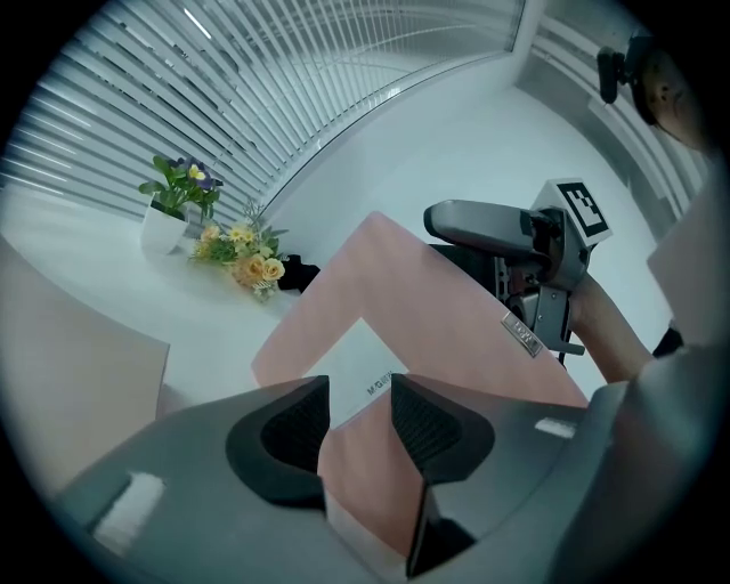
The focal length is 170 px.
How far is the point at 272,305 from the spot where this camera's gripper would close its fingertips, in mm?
309

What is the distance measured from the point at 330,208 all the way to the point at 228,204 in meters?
0.303

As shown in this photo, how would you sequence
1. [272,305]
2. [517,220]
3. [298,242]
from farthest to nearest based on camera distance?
[298,242]
[272,305]
[517,220]

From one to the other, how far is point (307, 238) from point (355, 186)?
0.241 m

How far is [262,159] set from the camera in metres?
0.293

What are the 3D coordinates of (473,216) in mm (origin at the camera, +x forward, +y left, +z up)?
(100, -72, 49)

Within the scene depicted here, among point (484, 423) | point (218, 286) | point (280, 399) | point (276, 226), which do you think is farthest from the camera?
point (276, 226)

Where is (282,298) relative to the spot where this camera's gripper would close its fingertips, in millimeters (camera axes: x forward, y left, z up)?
(284, 211, 31)

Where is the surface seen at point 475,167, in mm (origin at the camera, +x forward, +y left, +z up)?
(551, -447, 503)

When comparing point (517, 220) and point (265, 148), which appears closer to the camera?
point (517, 220)

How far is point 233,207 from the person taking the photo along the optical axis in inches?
12.54

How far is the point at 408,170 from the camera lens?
605 mm

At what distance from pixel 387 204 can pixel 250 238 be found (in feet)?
1.653

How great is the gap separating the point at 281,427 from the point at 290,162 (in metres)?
0.496

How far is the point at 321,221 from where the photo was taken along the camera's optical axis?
545 mm

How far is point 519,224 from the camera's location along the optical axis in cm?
9.3

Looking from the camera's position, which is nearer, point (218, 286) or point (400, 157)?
point (218, 286)

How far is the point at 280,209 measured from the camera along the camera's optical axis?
1.289 ft

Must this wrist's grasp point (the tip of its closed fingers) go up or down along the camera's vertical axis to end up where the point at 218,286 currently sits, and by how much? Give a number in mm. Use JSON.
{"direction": "up", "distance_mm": 57}

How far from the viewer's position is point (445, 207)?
4.14 inches

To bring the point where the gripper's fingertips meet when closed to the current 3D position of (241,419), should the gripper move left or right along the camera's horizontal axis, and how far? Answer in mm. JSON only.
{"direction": "left", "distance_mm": 52}

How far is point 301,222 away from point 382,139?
36.7cm

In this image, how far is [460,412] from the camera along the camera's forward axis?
53 mm

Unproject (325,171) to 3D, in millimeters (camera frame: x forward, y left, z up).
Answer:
(404, 108, 316)

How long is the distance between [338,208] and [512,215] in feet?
1.810

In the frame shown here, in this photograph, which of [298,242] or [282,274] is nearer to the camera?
[282,274]

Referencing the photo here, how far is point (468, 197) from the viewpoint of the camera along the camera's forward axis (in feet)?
1.820
